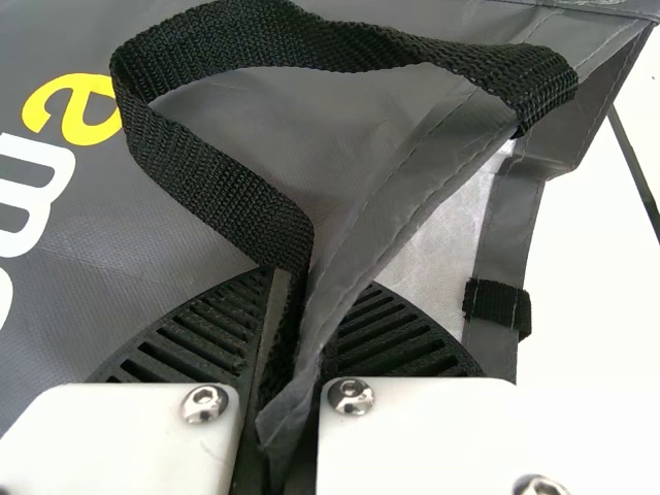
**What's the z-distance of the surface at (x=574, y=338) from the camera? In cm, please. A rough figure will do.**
31 centimetres

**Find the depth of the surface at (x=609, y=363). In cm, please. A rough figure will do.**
30 centimetres

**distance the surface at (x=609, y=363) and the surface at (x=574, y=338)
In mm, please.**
31 millimetres

